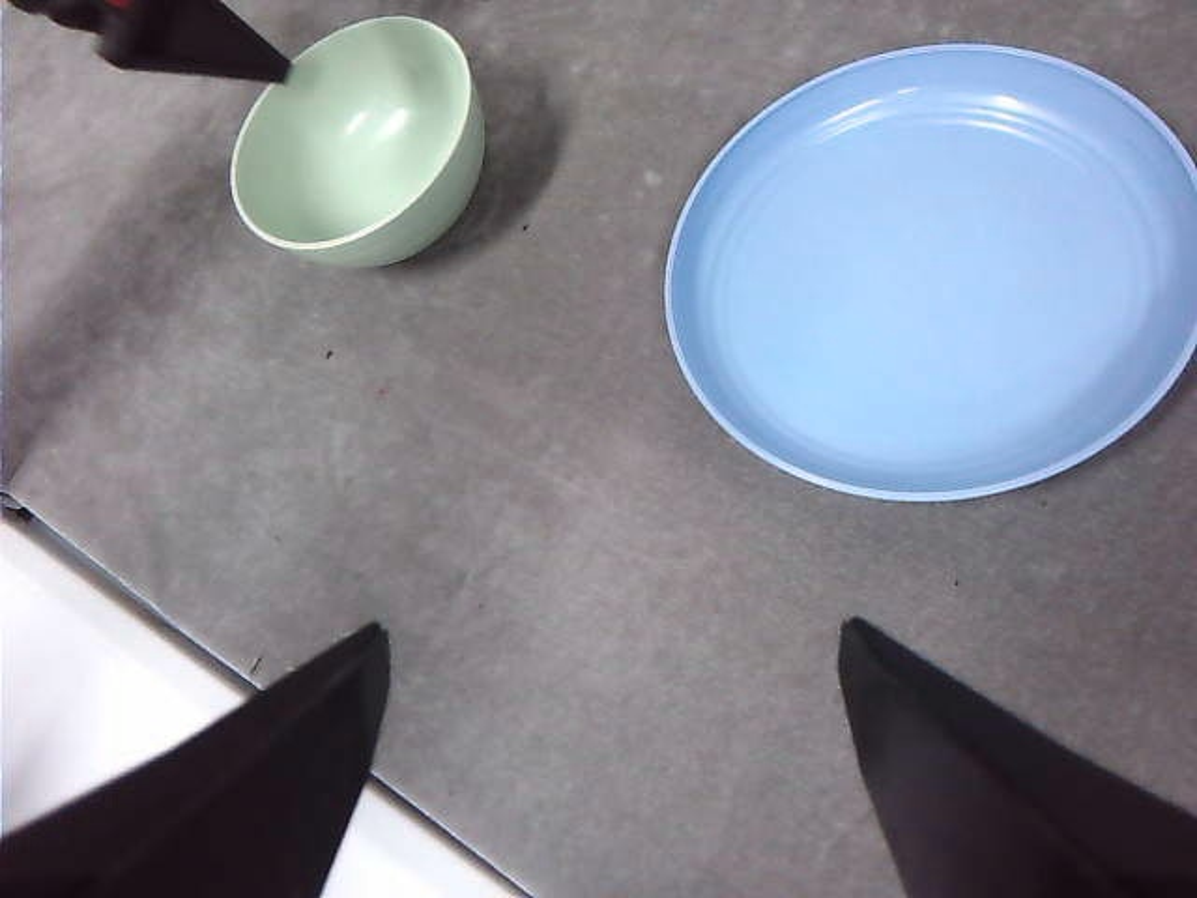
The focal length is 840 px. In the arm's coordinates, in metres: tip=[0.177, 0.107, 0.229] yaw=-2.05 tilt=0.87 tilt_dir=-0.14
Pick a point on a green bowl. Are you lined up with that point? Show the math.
Green bowl: at (356, 154)
Spot straight below the gripper: (822, 762)
Gap right in the image: about -0.219 m
Gap up in the image: about 0.315 m
Image right, in the arm's axes = (cos(yaw), sin(yaw)) = (cos(-2.05), sin(-2.05)) = (-0.461, -0.887)
Image up, in the arm's axes = (-sin(yaw), cos(yaw)) = (0.887, -0.461)
Move = gap right * image right + gap up * image up = -0.219 * (-0.461, -0.887) + 0.315 * (0.887, -0.461) = (0.380, 0.049) m
Target = tip + move = (0.177, 0.107) + (0.380, 0.049) = (0.557, 0.156) m
Distance to move = sqrt(0.380^2 + 0.049^2) = 0.383 m
Lined up (within 0.02 m)? 0.383 >= 0.02, so no
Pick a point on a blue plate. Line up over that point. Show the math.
Blue plate: at (932, 275)
Spot straight below the gripper: (822, 762)
Gap right in the image: about 0.062 m
Gap up in the image: about 0.186 m
Image right, in the arm's axes = (cos(yaw), sin(yaw)) = (cos(-2.05), sin(-2.05)) = (-0.461, -0.887)
Image up, in the arm's axes = (-sin(yaw), cos(yaw)) = (0.887, -0.461)
Move = gap right * image right + gap up * image up = 0.062 * (-0.461, -0.887) + 0.186 * (0.887, -0.461) = (0.136, -0.141) m
Target = tip + move = (0.177, 0.107) + (0.136, -0.141) = (0.313, -0.034) m
Distance to move = sqrt(0.136^2 + (-0.141)^2) = 0.196 m
Already lined up (within 0.02 m)? 0.196 >= 0.02, so no
